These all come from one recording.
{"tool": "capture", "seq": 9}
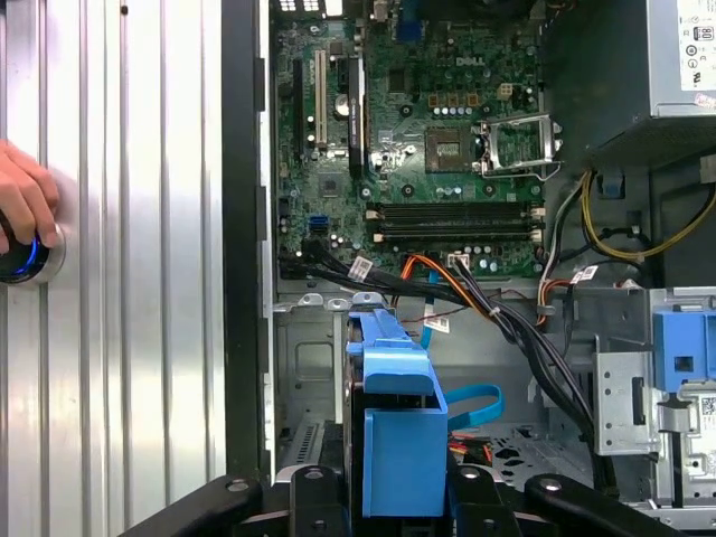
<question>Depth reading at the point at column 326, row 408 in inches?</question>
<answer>~16.5 inches.</answer>
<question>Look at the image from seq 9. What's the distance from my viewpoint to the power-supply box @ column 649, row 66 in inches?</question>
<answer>~10.6 inches.</answer>
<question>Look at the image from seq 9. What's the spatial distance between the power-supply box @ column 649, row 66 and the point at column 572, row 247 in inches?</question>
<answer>~7.1 inches.</answer>
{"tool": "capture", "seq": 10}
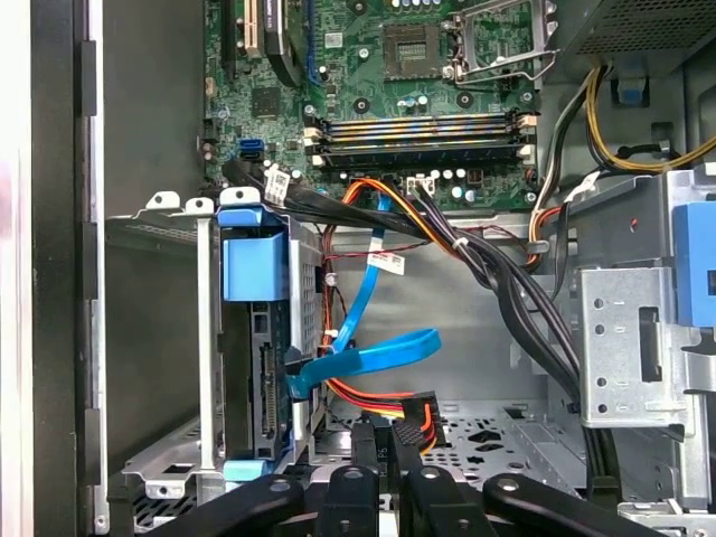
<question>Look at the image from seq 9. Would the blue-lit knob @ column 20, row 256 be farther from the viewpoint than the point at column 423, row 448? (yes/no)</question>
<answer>Yes.</answer>
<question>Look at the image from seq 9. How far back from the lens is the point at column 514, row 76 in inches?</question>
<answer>~16.2 inches.</answer>
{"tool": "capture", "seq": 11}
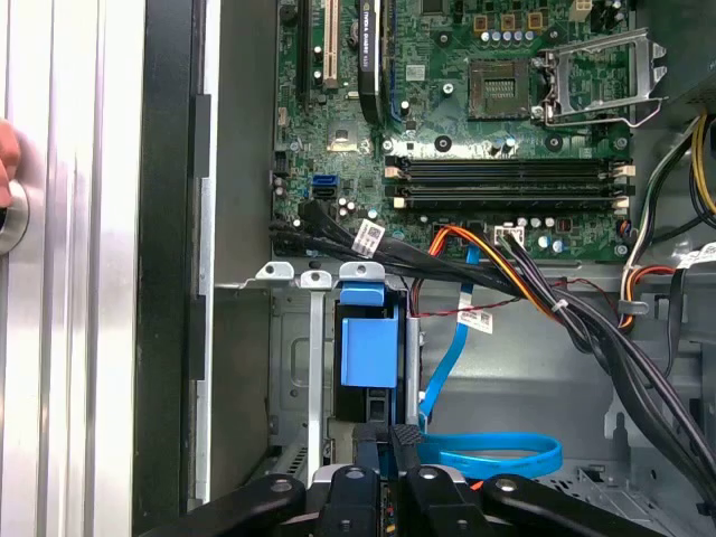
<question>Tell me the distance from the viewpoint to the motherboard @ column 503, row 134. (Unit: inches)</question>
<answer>~12.0 inches.</answer>
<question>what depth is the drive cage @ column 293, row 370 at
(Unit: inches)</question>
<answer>~12.9 inches.</answer>
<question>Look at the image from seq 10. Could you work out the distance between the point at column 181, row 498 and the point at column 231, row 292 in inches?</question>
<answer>~3.5 inches.</answer>
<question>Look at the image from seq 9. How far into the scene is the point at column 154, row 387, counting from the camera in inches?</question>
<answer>~16.7 inches.</answer>
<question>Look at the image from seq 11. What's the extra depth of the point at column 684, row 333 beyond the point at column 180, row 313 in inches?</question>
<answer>~3.0 inches.</answer>
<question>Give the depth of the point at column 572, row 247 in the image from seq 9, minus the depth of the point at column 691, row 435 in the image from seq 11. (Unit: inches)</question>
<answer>8.8 inches.</answer>
